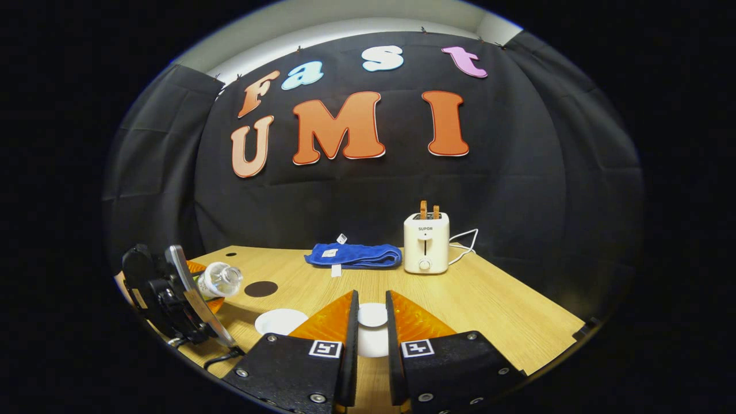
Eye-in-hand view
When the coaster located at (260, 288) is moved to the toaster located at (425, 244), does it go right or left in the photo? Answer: right
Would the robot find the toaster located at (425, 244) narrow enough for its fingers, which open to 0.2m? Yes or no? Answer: yes
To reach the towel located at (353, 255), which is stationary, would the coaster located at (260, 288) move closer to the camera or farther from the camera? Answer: farther
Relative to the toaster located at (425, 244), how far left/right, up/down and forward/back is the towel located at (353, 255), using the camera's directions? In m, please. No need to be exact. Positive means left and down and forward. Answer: 0.18, 0.06, 0.14
